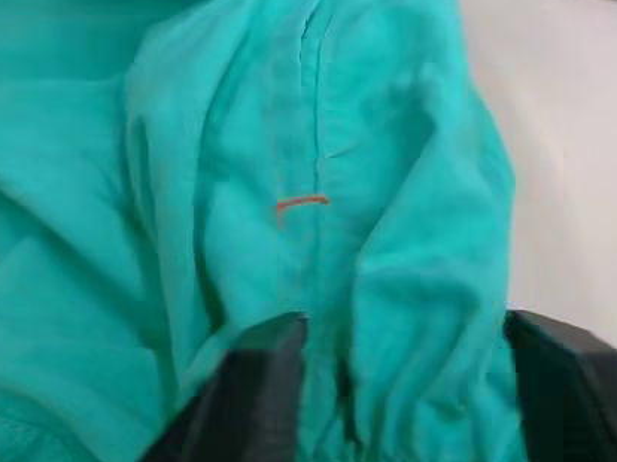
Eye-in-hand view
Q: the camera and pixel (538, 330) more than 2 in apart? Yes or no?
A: yes
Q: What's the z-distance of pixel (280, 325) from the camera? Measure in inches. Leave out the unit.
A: 3.4
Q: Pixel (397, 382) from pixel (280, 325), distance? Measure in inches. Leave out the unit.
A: 1.4
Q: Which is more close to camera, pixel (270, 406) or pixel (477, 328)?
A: pixel (270, 406)
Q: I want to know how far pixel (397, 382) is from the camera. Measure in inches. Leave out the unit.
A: 4.3
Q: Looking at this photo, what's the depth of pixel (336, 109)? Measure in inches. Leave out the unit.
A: 6.5
